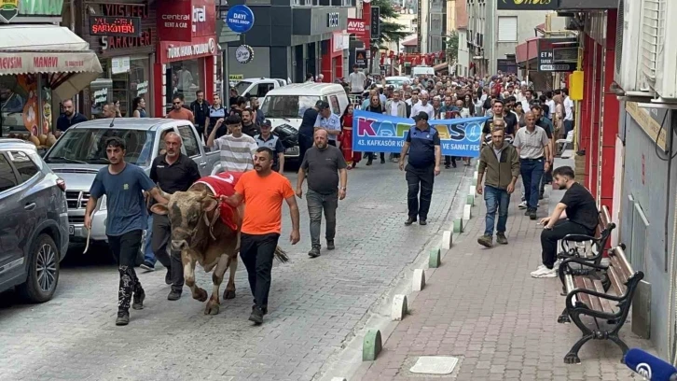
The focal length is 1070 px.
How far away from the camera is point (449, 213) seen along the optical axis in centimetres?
1891

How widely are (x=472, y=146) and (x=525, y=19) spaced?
158 feet

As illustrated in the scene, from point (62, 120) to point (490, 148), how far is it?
833 centimetres

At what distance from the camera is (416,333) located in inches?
397

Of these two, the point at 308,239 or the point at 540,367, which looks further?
the point at 308,239

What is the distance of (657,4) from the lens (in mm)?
7383

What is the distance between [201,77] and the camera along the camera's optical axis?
1340 inches

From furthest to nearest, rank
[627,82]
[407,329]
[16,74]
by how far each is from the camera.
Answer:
1. [16,74]
2. [407,329]
3. [627,82]

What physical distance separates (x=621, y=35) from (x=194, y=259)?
15.3 ft

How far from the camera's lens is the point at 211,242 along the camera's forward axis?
10961mm

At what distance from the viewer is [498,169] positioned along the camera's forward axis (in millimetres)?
15117

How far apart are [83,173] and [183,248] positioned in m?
3.98

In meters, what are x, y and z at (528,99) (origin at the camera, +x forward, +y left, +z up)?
(31.56, -5.58, 2.67)

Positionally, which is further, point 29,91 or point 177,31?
point 177,31

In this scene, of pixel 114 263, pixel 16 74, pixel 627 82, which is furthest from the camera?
pixel 16 74

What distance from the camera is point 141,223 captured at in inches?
419

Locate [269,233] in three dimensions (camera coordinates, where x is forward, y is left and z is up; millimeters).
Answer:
(10633, 679, -430)

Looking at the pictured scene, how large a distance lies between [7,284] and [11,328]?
1.54 ft

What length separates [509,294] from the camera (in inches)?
467

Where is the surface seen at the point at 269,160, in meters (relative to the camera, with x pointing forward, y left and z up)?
(10.77, 0.70, 0.30)

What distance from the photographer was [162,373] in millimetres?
8977

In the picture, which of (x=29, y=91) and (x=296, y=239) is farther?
(x=29, y=91)

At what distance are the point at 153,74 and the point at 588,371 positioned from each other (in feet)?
70.6
